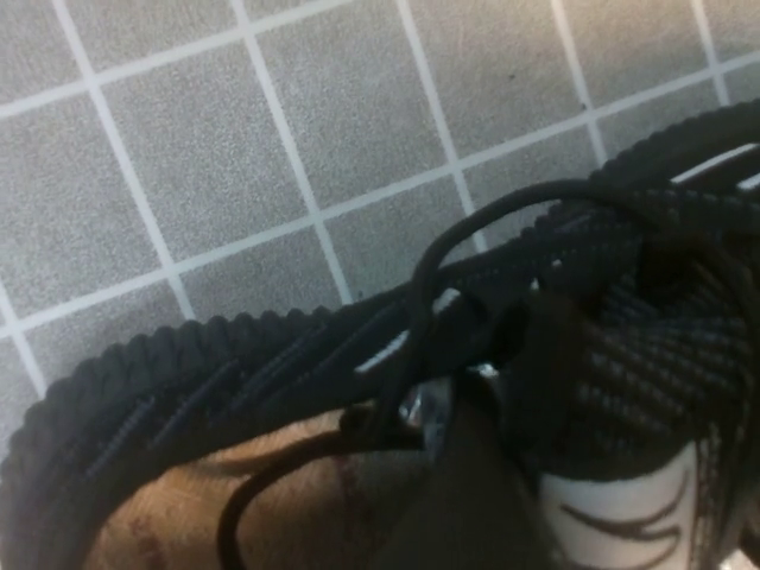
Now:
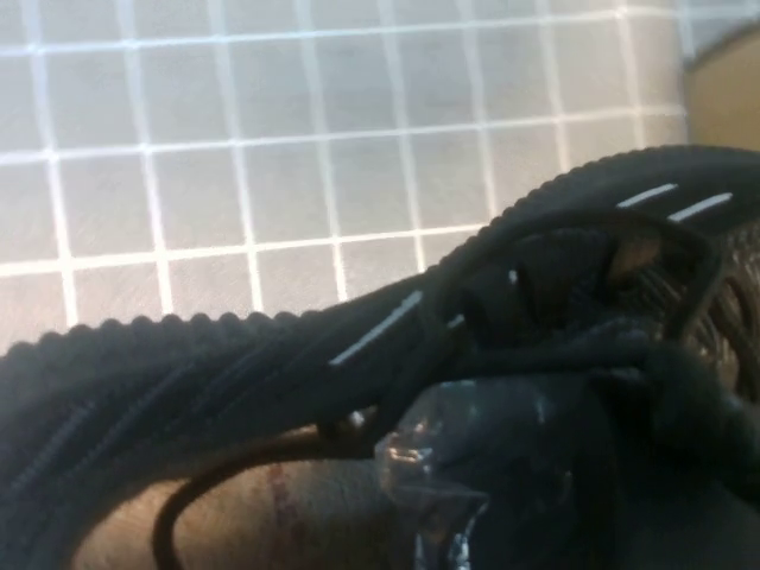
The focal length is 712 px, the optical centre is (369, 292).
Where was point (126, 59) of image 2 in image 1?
out of view
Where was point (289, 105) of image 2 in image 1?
out of view
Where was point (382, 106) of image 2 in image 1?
out of view
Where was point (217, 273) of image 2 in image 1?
[22, 136]
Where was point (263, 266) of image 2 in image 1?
[104, 102]
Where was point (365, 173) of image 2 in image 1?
out of view
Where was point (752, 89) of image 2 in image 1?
out of view
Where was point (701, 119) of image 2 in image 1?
out of view
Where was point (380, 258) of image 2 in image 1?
[321, 35]
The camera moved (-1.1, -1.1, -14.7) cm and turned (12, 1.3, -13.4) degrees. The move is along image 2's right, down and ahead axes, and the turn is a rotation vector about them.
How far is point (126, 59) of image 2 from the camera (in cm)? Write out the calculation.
In image 1: out of view, so can't triangulate
Depth by eye ~ 31.9 cm
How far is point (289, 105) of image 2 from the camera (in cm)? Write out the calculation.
In image 1: out of view, so can't triangulate
Depth by eye ~ 33.0 cm
